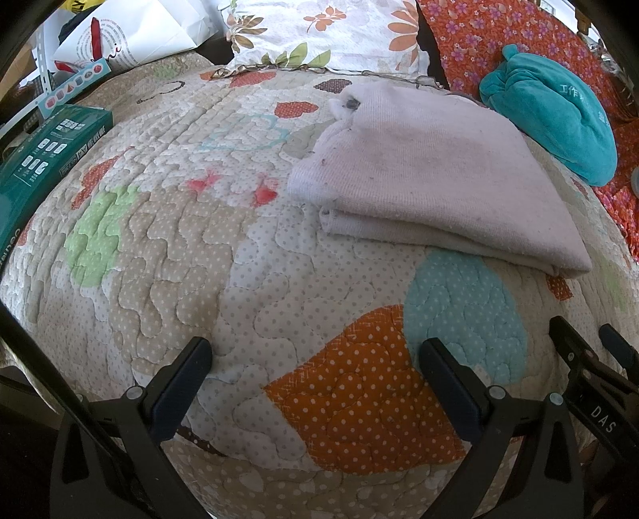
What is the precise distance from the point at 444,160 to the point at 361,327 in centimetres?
10.5

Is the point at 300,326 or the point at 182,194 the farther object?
the point at 182,194

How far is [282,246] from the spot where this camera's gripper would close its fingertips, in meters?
0.049

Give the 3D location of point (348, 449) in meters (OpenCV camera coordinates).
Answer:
(0.014, 0.079, 0.085)

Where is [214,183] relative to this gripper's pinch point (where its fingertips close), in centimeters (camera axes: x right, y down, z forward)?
(-7.5, -9.8, 3.2)

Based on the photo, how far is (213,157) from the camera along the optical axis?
0.618ft

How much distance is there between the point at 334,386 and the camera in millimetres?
98

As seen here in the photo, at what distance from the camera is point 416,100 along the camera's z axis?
143mm

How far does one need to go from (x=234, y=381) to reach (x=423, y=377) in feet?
0.283

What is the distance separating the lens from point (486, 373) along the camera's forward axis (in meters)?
0.094

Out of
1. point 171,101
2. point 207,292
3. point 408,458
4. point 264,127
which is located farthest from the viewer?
point 171,101

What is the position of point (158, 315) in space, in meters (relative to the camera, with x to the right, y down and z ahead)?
(-0.083, 0.025, 0.108)

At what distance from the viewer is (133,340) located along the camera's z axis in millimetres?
101

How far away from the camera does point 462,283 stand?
0.396ft

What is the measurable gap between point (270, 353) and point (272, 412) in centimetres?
2.7

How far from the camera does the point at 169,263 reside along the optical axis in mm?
123

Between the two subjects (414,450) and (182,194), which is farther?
(182,194)

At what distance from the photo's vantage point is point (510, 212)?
103 mm

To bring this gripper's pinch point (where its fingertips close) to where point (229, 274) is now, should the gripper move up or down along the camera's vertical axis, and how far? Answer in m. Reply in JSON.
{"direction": "up", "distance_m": 0.031}

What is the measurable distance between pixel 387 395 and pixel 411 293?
2.07 inches

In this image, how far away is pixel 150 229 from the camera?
0.437 ft

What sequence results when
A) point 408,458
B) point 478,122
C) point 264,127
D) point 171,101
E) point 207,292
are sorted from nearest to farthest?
point 408,458, point 207,292, point 478,122, point 264,127, point 171,101

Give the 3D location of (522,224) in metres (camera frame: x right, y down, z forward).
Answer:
(0.116, -0.025, 0.100)

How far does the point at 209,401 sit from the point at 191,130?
0.918 feet

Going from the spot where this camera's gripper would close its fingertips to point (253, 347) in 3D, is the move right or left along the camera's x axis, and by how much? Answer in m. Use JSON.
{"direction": "left", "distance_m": 0.028}
